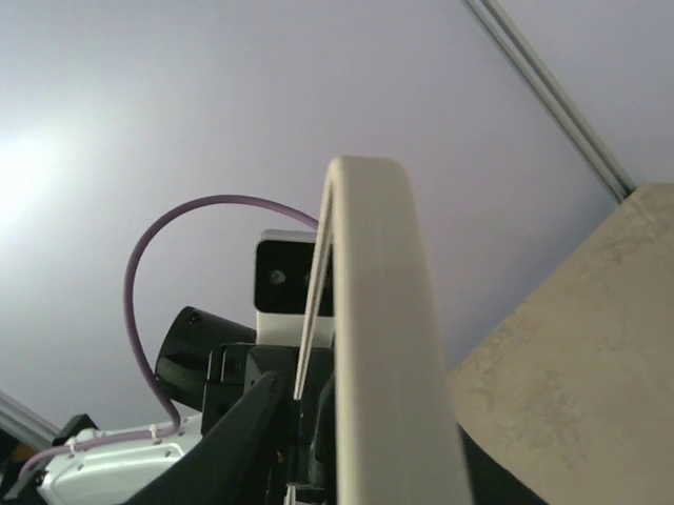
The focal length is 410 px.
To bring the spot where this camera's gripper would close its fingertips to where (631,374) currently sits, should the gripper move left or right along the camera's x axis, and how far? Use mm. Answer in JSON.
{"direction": "right", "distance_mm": 354}

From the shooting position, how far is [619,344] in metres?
0.529

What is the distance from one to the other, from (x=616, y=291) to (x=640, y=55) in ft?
1.040

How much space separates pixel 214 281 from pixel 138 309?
13.6 cm

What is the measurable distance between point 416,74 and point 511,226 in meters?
0.317

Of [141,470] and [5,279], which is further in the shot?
[5,279]

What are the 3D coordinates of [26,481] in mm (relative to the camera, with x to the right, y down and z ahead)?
(-273, 204, 360)

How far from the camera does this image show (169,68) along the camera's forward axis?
2.018 feet

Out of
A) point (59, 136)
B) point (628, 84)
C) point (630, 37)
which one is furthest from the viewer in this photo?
point (59, 136)

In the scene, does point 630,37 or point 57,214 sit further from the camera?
point 57,214

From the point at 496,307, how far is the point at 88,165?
738 millimetres

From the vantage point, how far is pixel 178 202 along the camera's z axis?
2.165 ft

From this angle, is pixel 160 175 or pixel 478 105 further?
pixel 478 105

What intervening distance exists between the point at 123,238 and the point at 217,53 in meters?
0.326

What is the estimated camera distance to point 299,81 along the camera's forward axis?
0.644 m

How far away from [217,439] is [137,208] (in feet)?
2.197

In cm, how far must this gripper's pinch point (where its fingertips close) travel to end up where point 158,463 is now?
31.8

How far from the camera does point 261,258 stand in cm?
21.4

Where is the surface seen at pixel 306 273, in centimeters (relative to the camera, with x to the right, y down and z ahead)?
(-1.6, 1.2, 21.8)

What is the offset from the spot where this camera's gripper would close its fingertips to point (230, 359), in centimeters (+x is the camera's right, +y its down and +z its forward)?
(-5.7, 2.4, 11.9)

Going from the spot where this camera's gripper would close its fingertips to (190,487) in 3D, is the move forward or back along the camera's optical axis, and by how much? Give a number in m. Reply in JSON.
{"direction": "back", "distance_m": 0.043}

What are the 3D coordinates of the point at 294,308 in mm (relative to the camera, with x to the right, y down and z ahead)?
(-23, 31, 221)

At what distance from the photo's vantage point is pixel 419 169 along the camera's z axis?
70.1cm

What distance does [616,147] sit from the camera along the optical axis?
0.690m

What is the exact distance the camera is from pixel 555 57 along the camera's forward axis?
24.95 inches

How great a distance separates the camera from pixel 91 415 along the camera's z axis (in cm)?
72.2

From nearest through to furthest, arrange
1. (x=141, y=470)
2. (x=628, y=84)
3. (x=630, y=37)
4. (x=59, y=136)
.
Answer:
(x=141, y=470)
(x=630, y=37)
(x=628, y=84)
(x=59, y=136)
